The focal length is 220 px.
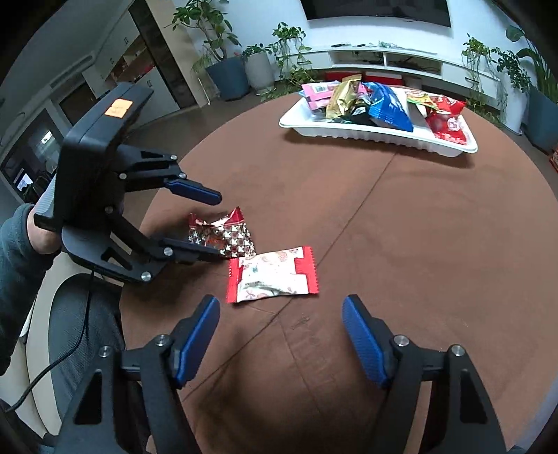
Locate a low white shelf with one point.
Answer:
[401, 59]

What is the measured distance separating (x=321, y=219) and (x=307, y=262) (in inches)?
1.78

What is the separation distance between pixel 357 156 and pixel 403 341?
0.206 m

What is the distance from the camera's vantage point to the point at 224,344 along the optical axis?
140 mm

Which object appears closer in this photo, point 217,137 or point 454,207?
point 454,207

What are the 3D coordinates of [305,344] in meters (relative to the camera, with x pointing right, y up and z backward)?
(0.016, -0.065, -0.127)

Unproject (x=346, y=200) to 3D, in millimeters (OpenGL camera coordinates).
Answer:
(60, 38, -185)

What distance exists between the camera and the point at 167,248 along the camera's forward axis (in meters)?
0.148

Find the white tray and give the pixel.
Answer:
[377, 134]

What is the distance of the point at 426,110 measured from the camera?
17.8cm

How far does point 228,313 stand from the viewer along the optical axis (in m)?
0.153

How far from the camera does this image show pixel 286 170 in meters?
0.233

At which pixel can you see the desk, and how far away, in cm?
(401, 224), 15.5 cm

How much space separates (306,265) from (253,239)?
5.8 cm

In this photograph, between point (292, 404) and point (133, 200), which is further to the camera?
point (133, 200)

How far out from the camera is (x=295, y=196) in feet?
0.671

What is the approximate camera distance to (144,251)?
0.441ft

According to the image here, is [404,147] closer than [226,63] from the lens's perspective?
Yes

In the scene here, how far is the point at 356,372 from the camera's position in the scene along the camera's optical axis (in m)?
0.107

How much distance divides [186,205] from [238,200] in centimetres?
8.0
